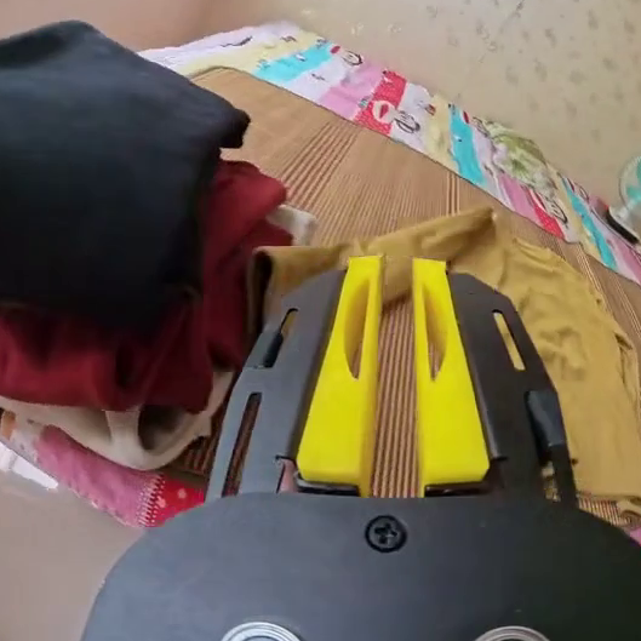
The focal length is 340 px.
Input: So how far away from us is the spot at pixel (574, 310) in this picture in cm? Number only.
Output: 60.5
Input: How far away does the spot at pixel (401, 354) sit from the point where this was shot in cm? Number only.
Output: 41.0
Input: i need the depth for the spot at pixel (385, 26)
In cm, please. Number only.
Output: 105.2
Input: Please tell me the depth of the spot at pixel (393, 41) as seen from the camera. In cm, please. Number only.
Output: 109.0
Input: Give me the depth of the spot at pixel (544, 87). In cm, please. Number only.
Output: 99.2
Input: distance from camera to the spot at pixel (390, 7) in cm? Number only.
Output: 99.0
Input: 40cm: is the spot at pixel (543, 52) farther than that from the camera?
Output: Yes.
